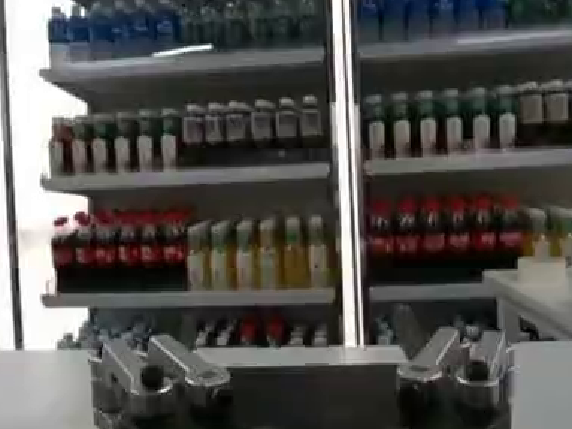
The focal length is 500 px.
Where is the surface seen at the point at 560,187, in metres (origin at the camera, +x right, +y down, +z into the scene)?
(0.932, -0.091, 1.669)

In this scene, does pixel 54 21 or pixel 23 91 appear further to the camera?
pixel 23 91

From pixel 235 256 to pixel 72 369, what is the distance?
852mm

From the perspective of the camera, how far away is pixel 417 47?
4.602 feet

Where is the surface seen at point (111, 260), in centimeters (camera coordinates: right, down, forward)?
(-52.7, 14.0, 148.9)

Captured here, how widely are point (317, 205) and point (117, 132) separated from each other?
0.714 metres

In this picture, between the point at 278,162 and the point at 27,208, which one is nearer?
the point at 278,162

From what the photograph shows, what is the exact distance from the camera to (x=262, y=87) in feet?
5.365

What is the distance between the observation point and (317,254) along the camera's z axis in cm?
142.4

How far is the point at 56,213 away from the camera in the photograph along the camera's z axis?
6.998 ft

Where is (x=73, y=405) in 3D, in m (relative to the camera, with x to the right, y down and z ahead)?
(-0.222, 0.200, 0.513)

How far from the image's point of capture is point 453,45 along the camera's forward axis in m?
1.390

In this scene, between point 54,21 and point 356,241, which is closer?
point 356,241

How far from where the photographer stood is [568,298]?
908 millimetres

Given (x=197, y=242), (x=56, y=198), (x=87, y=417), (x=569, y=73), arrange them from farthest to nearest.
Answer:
(x=56, y=198), (x=569, y=73), (x=197, y=242), (x=87, y=417)

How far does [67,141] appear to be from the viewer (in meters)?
1.535

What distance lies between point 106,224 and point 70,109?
82.6 centimetres

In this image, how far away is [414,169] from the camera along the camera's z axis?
140.4cm

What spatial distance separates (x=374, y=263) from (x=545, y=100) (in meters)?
0.662

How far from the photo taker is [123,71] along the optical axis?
149.8 cm

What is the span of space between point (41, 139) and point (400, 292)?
5.472 feet

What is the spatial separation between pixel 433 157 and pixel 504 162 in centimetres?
19.5

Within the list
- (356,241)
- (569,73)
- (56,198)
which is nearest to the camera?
(356,241)
